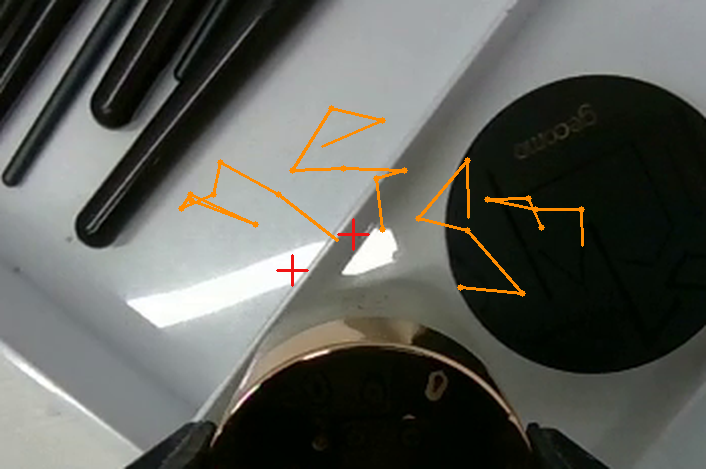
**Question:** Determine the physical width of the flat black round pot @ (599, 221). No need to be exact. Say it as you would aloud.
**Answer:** six centimetres

